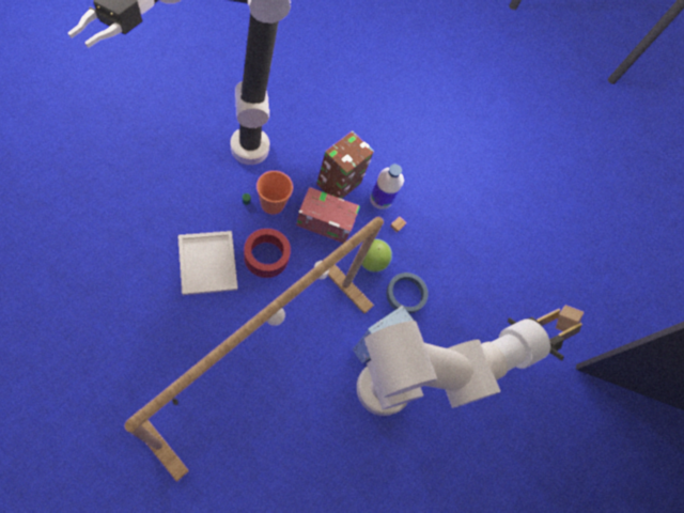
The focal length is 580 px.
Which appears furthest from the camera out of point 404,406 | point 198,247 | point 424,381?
point 198,247

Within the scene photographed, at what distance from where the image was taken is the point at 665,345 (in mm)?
1145

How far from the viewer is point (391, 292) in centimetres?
136.5

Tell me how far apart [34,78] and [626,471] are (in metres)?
1.702

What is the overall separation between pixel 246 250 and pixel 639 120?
123.9cm

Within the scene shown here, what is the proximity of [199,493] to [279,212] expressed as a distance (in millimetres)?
653

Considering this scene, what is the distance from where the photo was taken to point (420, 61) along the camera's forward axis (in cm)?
168.7

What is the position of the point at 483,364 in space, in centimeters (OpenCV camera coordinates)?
(24.9, 19.1, 102.8)

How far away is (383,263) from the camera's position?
4.433 feet

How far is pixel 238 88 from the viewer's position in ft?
4.234

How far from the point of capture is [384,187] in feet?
4.544

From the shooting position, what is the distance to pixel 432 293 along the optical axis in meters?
1.408

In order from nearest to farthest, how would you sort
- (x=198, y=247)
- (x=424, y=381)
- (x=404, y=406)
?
(x=424, y=381)
(x=404, y=406)
(x=198, y=247)

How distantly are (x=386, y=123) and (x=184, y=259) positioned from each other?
25.89 inches

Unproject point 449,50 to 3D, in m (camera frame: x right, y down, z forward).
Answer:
(0.316, -0.607, 1.722)

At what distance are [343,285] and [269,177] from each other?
0.311 m

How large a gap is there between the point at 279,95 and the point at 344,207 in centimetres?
40.6

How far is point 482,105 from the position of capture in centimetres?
166.2

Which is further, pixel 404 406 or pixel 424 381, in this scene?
pixel 404 406

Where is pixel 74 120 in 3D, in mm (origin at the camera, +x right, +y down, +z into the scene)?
(-665, -339, 1423)

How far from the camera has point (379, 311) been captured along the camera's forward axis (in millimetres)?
1367
